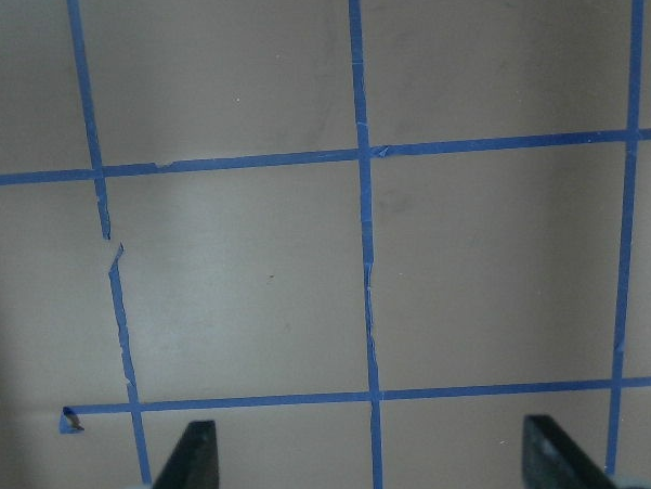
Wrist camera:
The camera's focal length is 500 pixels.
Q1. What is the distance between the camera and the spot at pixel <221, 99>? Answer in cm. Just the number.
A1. 44.7

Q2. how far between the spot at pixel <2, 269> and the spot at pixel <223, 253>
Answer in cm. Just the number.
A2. 21.8

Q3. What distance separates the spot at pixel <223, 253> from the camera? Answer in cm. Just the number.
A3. 47.8

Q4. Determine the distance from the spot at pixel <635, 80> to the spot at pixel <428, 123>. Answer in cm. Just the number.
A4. 18.2

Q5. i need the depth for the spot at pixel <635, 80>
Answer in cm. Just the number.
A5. 43.0

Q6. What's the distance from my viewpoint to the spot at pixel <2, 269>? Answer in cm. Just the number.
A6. 49.0

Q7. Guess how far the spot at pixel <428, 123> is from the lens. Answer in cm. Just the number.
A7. 44.5

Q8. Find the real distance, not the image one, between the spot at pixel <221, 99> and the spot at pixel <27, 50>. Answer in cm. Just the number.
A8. 17.6

